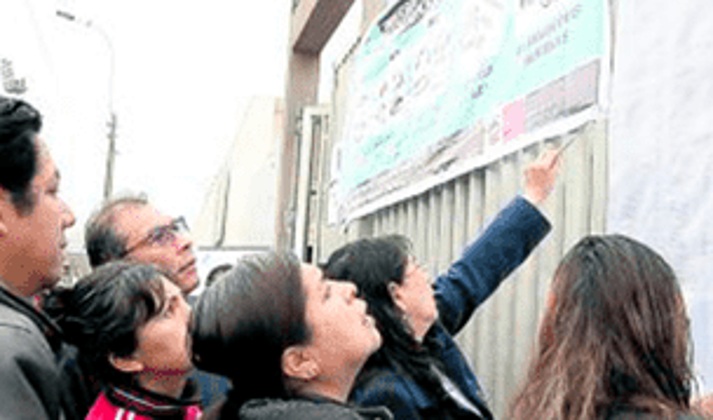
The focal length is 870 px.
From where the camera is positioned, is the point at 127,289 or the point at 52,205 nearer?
the point at 52,205

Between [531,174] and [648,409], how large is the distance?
1432mm

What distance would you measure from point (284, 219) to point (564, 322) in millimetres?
9462

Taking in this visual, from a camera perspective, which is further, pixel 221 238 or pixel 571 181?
pixel 221 238

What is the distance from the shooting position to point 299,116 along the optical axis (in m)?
10.7

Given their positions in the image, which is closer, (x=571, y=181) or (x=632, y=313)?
(x=632, y=313)

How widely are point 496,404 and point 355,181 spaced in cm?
324

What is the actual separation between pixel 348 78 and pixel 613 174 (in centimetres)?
503

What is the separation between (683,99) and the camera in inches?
89.6

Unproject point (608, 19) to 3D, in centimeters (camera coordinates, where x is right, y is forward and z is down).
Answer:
(82, 275, -62)

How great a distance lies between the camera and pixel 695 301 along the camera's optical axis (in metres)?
2.13

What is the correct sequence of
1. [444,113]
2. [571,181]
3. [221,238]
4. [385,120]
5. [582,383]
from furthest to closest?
[221,238], [385,120], [444,113], [571,181], [582,383]

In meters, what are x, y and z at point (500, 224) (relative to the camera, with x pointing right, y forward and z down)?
(0.43, 2.52, 0.04)

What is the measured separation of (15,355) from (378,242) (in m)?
1.01

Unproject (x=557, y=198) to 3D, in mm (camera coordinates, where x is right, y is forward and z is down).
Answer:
(738, 3126, -46)

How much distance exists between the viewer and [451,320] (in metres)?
2.47

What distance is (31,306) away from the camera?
1.46 m

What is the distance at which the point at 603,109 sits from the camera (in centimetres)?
274

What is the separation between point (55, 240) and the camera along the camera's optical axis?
1469 millimetres

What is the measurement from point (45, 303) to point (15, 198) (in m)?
0.73

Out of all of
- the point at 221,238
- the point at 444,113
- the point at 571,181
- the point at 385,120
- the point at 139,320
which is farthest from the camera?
the point at 221,238

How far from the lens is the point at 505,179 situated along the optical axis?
12.0ft

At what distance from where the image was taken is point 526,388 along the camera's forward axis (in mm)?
1388
